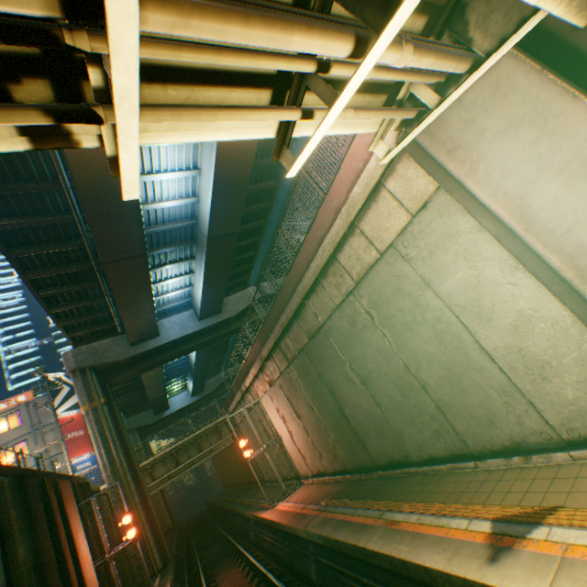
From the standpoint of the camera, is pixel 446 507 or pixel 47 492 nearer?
pixel 446 507

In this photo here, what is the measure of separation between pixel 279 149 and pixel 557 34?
334 centimetres

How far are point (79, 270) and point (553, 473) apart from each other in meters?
19.7

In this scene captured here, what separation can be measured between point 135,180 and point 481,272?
5421mm

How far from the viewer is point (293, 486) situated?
15398mm

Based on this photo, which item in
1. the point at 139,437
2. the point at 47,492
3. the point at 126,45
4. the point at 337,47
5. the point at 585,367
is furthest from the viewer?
the point at 139,437

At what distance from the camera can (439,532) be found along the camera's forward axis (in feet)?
17.2

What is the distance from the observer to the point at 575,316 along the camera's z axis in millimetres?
4070

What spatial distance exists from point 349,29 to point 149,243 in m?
17.5

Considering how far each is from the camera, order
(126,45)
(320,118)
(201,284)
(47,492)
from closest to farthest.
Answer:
(126,45), (320,118), (47,492), (201,284)

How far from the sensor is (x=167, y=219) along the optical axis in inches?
655

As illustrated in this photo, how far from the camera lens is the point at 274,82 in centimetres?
320

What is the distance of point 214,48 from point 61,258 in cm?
1718

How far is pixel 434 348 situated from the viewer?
6477mm

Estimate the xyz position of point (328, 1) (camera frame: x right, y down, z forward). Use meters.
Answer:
(0.31, -2.55, 2.56)

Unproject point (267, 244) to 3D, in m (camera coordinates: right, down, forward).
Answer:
(-2.43, -4.56, 27.30)

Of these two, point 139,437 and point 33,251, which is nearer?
point 33,251

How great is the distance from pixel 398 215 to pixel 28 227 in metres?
15.4

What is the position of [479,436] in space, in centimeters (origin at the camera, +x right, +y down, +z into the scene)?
(396, 304, 626)

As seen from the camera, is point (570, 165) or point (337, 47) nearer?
point (337, 47)

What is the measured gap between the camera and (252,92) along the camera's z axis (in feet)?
10.4

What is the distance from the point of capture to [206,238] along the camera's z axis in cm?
1736

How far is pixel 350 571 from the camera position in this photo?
7.01 metres
